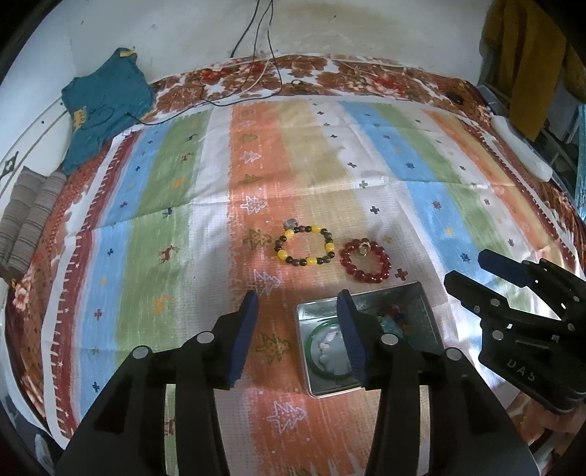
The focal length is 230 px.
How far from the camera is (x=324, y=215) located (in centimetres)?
34.7

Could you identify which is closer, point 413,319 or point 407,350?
point 407,350

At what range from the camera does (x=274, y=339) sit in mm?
240

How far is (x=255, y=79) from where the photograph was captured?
64.7 cm

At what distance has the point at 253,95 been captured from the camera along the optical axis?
596 mm

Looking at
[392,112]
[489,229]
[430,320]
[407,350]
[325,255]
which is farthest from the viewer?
[392,112]

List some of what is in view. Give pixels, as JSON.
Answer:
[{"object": "green bangle", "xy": [314, 352]}]

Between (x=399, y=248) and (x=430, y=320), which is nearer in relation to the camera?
(x=430, y=320)

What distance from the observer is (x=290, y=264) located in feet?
0.982

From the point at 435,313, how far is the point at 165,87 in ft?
3.502

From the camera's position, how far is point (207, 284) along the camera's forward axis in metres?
0.273

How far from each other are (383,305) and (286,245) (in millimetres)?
153

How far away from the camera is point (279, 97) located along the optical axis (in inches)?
23.15

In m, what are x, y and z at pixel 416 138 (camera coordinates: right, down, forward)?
(0.324, -0.277, 0.500)

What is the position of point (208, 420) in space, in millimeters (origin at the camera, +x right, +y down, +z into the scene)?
(-24, 48, 42)

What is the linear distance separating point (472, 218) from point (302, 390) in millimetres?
441

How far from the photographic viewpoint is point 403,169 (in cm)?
41.7

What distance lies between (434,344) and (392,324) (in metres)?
0.067
